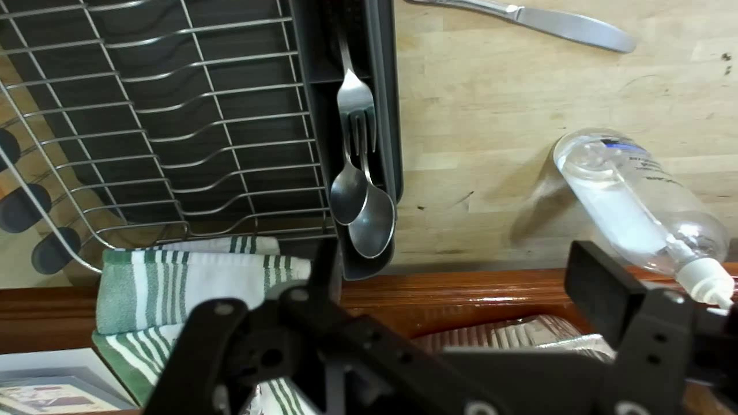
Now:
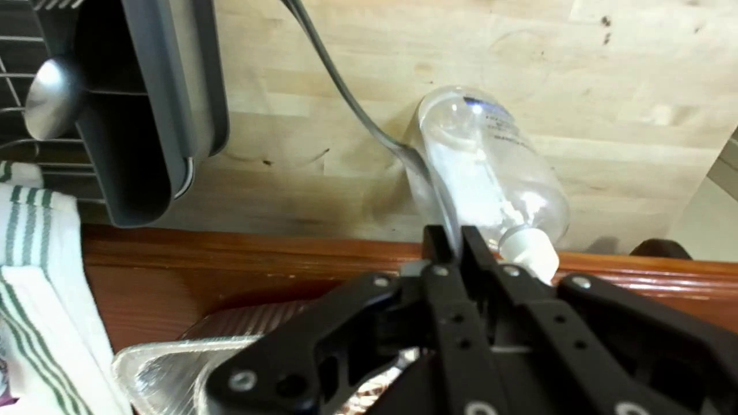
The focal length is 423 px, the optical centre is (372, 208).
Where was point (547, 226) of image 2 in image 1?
[714, 252]
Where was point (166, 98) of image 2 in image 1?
[391, 184]
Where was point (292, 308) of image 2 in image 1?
[483, 331]
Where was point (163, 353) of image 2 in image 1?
hidden
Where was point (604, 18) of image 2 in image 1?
[724, 55]
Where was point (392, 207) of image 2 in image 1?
[528, 232]
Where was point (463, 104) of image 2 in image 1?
[602, 146]
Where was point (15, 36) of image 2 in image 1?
[250, 143]
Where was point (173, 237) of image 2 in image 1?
[377, 282]
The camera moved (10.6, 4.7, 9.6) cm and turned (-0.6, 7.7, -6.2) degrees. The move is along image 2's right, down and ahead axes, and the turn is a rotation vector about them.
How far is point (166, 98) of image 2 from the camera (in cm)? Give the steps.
Match in image 1: (391, 184)
Lens distortion: small
Corrected for the turn = (391, 184) rotated by (0.6, -7.7, 6.2) degrees = (337, 179)
Shift in x = 337 - 166 = 171 px
Pixels from centre = 337 - 372 = -35 px
Depth = (focal length · move right - pixels from centre · move ahead) / shift = (423 · 10.6 - (-35) · 9.6) / 171 = (4483.8 - (-336)) / 171 = 4819.8 / 171 = 28.2 cm
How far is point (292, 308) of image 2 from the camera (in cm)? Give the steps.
Match in image 1: (483, 331)
Lens distortion: small
Corrected for the turn = (483, 331) rotated by (0.6, -7.7, 6.2) degrees = (411, 331)
Shift in x = 411 - 292 = 119 px
Pixels from centre = 411 - 372 = 39 px
Depth = (focal length · move right - pixels from centre · move ahead) / shift = (423 · 10.6 - 39 · 9.6) / 119 = (4483.8 - 374.4) / 119 = 4109.4 / 119 = 34.5 cm
